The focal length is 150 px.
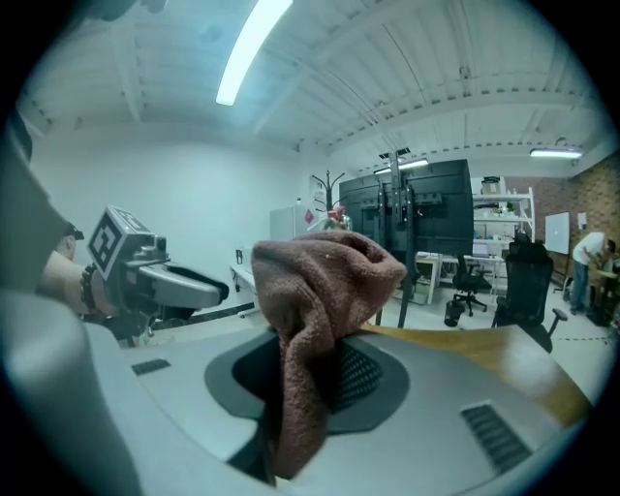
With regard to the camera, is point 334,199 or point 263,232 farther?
point 334,199

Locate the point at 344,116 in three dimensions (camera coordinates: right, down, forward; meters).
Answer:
(0.545, -1.986, 1.796)

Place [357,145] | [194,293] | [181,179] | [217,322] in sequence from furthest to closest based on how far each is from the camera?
1. [357,145]
2. [217,322]
3. [181,179]
4. [194,293]

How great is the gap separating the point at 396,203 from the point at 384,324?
1.491 m

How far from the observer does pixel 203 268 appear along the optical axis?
1709mm

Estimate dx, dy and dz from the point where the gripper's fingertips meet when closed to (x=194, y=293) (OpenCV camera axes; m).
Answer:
(-0.123, 0.001, 0.029)

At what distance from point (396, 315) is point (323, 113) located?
3131mm

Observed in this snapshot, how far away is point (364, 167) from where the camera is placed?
3552 millimetres

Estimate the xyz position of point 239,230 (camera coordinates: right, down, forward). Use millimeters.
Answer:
(-997, -219, 1984)

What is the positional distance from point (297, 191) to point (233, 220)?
123.3 cm

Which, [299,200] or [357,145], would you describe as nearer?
[299,200]

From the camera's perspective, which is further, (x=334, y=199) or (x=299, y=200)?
(x=334, y=199)

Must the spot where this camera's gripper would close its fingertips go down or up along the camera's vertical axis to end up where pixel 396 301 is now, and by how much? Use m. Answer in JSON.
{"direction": "down", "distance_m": 0.897}

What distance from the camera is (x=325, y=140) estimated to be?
8.131 ft

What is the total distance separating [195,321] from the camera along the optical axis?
1605 millimetres

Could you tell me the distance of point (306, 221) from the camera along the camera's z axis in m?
1.966

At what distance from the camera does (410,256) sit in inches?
36.82

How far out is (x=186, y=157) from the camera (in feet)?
4.735

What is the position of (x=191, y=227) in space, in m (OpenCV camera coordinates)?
(-1.529, -0.235, 1.594)

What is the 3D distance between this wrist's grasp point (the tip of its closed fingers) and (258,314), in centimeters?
228.1

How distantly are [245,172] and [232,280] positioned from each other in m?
1.611

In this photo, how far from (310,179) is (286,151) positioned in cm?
69.6

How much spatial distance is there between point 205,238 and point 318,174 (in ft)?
7.152

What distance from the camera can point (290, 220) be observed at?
1.884 meters

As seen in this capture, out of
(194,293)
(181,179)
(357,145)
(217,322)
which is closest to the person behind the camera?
(194,293)

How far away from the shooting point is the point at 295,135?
2.260m

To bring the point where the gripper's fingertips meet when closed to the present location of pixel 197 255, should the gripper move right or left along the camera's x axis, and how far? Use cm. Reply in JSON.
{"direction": "left", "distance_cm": 146.9}
